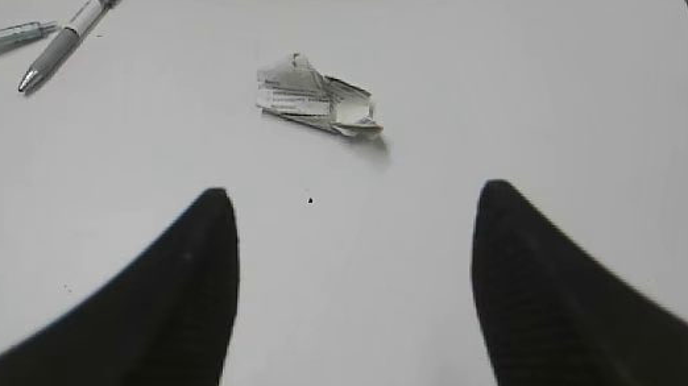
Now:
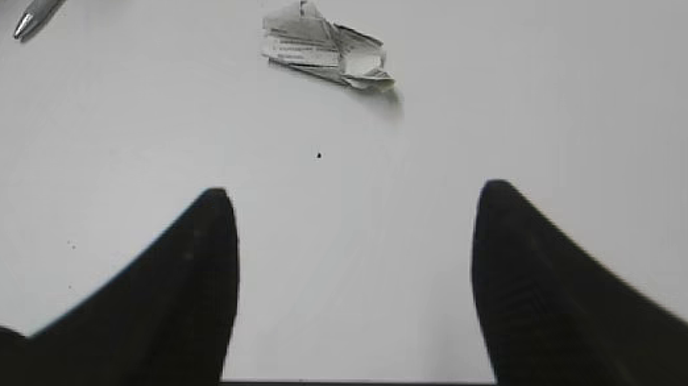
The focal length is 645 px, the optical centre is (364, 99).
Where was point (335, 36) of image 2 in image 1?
[326, 86]
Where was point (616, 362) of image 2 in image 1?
on the gripper
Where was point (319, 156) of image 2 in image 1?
[311, 201]
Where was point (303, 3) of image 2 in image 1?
[296, 55]
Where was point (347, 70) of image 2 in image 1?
[337, 119]
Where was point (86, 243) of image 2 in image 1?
[81, 287]
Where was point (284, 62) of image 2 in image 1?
[277, 112]
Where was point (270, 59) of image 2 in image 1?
[264, 110]
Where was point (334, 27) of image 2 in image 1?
[325, 78]
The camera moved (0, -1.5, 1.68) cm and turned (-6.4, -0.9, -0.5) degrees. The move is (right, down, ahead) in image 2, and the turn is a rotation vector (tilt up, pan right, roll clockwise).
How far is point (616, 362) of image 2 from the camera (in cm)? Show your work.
In image 1: it moves with the camera, so can't triangulate
Estimated depth ≈ 6.7 cm
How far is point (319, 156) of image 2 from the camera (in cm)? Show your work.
In image 1: (311, 201)
Lens distortion: small
With the camera's turn undone = (311, 201) rotated by (6.4, 0.9, 0.5) degrees = (321, 128)
Parallax in y = 128 - 156 = -28 px
Pixels from centre = 128 - 99 = 29 px
Depth = (focal length × move down - pixels from centre × move ahead) / parallax = (645 × (-1.5) - 29 × 1.68) / (-28) = (-967.5 - 48.72) / (-28) = -1016.22 / (-28) = 36.3 cm
